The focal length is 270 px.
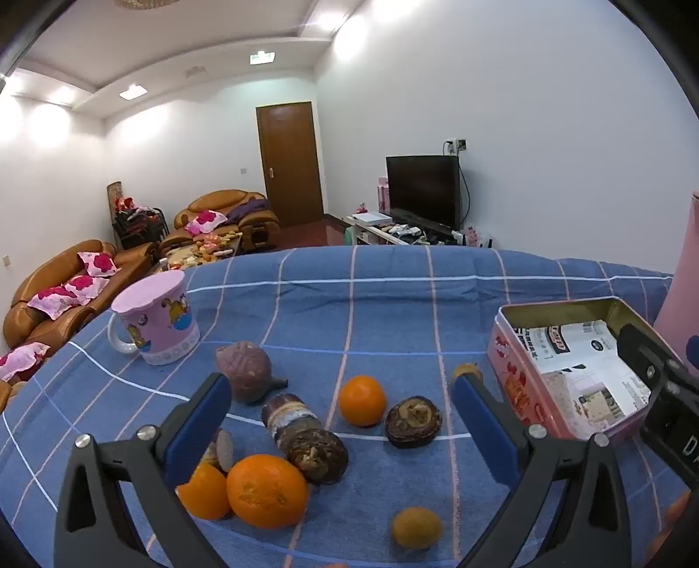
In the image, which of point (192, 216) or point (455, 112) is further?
point (192, 216)

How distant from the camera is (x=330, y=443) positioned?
13.7 centimetres

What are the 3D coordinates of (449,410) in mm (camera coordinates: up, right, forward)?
(-85, 82, 181)

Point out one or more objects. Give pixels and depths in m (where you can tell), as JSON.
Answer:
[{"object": "pink cartoon mug", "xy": [155, 321], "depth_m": 0.234}, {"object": "door", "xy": [288, 161], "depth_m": 3.762}, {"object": "television", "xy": [421, 189], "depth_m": 1.608}, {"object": "yellowish small fruit", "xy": [416, 527]}, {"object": "blue checked cloth", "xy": [393, 315], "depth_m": 0.281}]

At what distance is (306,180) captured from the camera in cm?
399.4

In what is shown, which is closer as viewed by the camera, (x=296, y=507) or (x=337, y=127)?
(x=296, y=507)

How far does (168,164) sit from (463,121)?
3.984 metres

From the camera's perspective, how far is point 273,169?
373.5 centimetres

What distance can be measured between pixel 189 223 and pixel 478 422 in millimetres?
3601

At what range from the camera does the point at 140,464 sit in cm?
4.5

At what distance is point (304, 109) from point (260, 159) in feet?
3.673

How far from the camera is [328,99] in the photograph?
3.028 meters

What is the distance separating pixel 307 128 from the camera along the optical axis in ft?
11.906

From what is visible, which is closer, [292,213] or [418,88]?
[418,88]

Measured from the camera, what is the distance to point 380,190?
221.2cm

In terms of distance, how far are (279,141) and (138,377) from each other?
14.009ft

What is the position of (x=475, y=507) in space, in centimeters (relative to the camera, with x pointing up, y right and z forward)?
(-12.5, 8.0, 10.8)

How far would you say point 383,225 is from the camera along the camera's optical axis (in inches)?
77.31
